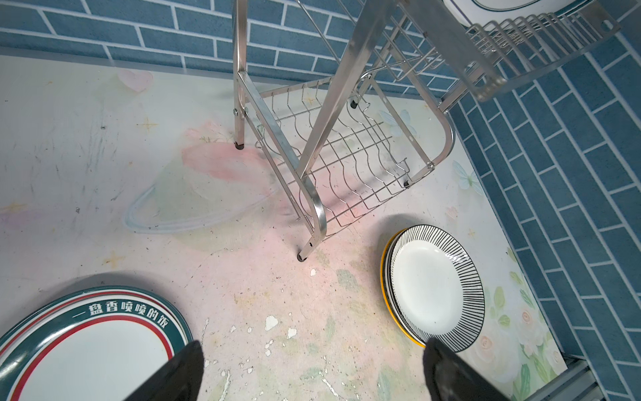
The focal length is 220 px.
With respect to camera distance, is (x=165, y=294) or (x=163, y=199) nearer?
(x=165, y=294)

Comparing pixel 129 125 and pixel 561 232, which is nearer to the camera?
pixel 129 125

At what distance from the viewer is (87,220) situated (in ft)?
1.007

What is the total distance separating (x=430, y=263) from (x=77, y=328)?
0.530 m

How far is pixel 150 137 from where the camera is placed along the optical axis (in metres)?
0.372

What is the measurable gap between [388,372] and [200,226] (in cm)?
37.3

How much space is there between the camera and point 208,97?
16.95 inches

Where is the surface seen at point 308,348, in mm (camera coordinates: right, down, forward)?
(-6, 190, 342)

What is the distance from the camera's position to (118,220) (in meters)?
0.319

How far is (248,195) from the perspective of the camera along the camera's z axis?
1.283 feet

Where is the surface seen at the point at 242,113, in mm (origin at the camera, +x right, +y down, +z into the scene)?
(-112, -148, 351)

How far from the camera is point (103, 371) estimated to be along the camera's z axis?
0.259 metres

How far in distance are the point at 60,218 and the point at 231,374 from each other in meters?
0.299

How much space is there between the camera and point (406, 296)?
40.5 centimetres

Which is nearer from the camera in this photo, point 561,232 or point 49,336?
point 49,336

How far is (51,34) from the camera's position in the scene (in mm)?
360

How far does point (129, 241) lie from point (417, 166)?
1.937ft
